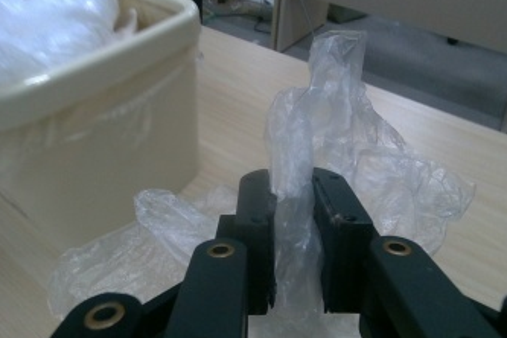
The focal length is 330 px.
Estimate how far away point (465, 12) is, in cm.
125.0
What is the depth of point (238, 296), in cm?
5.7
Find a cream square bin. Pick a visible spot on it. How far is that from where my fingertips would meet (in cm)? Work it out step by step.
Where the fingertips would meet: at (284, 191), depth ≈ 11.2 cm
Cream square bin: at (116, 99), depth ≈ 18.6 cm
Forward = object depth − fingertip depth = 18.6 − 11.2 = 7.4 cm
Right of the fingertips ≈ -8.9 cm
Down from the fingertips ≈ -4.7 cm
Straight-line distance = √(forward² + right² + down²) = √(7.4² + (-8.9)² + (-4.7)²) = 12.5 cm
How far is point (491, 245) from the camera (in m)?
0.275
